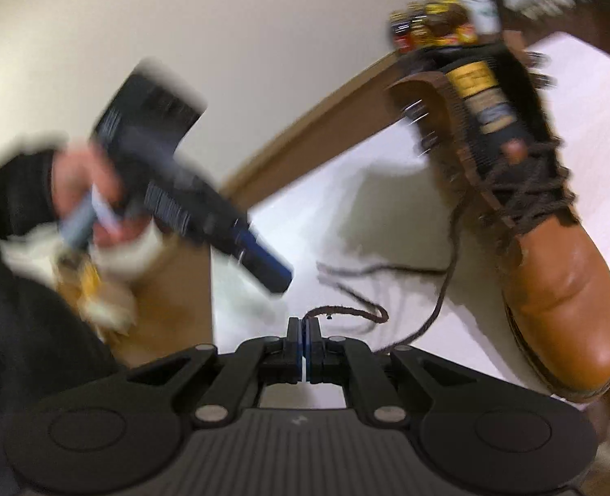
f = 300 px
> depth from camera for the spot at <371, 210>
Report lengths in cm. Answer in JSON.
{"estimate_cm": 34.7}
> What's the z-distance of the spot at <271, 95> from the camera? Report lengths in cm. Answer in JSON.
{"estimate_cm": 156.0}
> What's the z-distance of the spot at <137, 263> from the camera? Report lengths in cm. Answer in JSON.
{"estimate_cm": 199.8}
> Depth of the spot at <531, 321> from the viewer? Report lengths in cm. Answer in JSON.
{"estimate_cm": 15.7}
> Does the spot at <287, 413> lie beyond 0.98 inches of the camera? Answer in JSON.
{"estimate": true}
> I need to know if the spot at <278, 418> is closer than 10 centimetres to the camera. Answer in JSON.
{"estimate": true}
